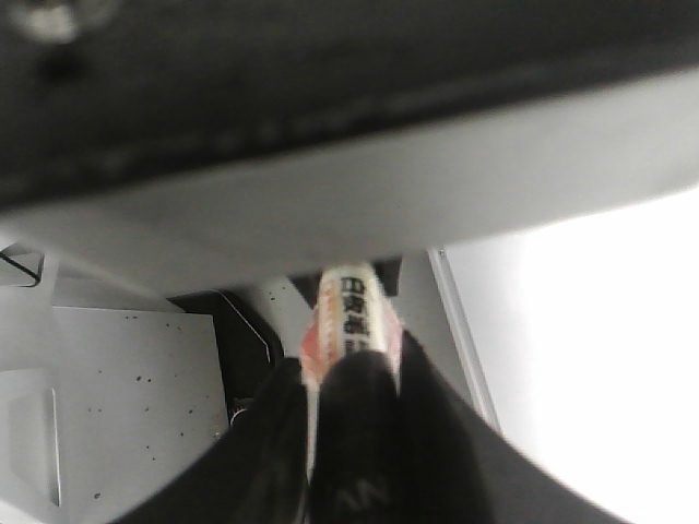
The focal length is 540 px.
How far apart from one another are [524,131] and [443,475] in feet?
0.159

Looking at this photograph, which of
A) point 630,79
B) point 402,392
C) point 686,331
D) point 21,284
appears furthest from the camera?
point 21,284

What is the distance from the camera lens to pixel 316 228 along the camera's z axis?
84mm

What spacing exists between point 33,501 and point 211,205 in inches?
16.81

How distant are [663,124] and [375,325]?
0.084 meters

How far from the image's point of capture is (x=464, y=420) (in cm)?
8.4

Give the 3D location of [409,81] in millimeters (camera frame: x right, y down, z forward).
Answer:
(7, -20, 63)

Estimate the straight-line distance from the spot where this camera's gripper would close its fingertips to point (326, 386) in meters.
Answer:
0.009

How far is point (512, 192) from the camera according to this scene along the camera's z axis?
0.083m

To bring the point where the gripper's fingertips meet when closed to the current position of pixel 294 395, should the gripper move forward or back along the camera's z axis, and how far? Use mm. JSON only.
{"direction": "back", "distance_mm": 21}

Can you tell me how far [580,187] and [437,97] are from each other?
0.036m

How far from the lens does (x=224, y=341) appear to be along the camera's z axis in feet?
3.188

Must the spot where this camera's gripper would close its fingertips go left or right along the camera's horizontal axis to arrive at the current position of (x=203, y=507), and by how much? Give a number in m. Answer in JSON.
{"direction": "left", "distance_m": 0.020}

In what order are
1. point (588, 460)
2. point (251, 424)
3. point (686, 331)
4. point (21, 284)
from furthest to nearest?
point (21, 284) → point (588, 460) → point (686, 331) → point (251, 424)

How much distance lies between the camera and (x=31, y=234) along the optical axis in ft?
0.233

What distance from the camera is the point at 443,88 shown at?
0.207ft

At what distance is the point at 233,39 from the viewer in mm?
64

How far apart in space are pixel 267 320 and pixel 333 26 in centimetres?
111.4

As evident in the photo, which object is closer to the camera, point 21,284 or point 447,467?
point 447,467

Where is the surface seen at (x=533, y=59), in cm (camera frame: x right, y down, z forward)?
(2.1, -2.2, 6.2)

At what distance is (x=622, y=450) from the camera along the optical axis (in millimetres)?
321

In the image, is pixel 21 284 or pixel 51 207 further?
pixel 21 284

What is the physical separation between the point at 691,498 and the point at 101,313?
585mm

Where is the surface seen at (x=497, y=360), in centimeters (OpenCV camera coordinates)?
(11.2, 8.2, 39.8)

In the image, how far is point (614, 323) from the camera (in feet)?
1.064

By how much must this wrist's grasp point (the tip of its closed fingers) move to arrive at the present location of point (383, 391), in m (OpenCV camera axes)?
(0.005, -0.001, 0.000)
